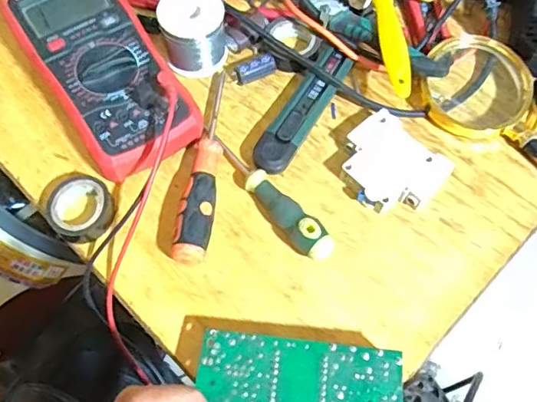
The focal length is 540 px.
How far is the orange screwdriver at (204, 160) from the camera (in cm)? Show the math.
Edge pixels: (225, 71), (184, 263)
Actual size across the view ≈ 15.0 cm
Apparent size = √((225 - 184)² + (263 - 71)²) = 196 px
Depth = focal length × actual size / apparent size = 540 × 15.0 / 196 = 41.3 cm
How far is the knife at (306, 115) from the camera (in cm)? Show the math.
Edge pixels: (339, 50), (260, 168)
Actual size across the view ≈ 11.6 cm
Apparent size = √((339 - 260)² + (168 - 50)²) = 142 px
Depth = focal length × actual size / apparent size = 540 × 11.6 / 142 = 44.1 cm
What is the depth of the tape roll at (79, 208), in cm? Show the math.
Edge pixels: (79, 173), (79, 243)
Actual size across the view ≈ 5.1 cm
Apparent size = 243 - 173 = 70 px
Depth = focal length × actual size / apparent size = 540 × 5.1 / 70 = 39.3 cm
